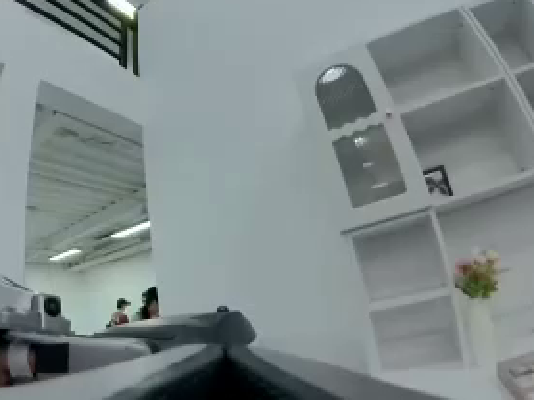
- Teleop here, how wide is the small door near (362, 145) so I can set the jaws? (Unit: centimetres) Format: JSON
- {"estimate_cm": 27.8}
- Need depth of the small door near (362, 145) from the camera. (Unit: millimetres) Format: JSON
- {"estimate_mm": 910}
